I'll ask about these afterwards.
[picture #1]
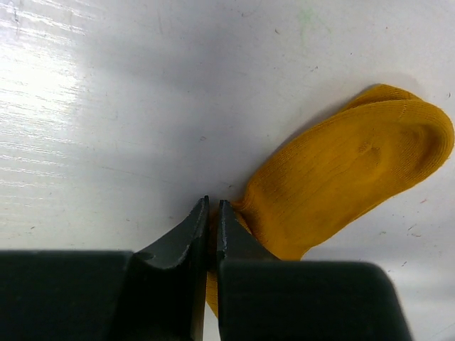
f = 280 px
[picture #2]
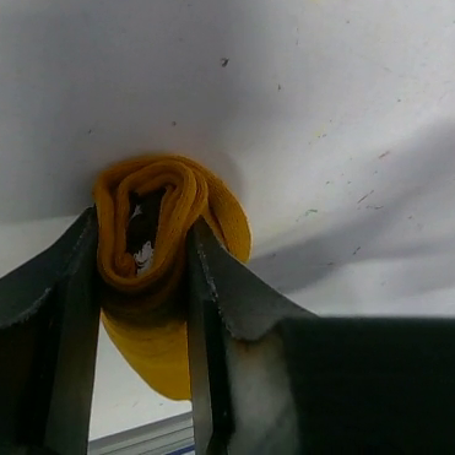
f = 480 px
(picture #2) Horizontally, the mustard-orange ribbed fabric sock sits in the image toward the left.
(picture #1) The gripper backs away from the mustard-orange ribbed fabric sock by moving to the left.
